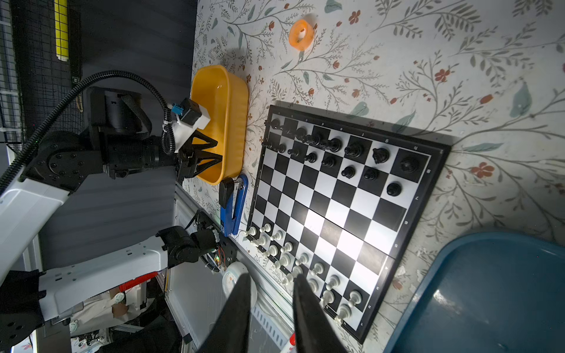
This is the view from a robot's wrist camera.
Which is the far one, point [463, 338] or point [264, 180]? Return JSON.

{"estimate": "point [264, 180]"}

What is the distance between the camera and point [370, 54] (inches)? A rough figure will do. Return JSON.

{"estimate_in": 11}

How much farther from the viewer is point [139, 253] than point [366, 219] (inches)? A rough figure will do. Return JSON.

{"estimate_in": 6}

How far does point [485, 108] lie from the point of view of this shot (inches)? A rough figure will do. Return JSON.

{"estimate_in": 8}

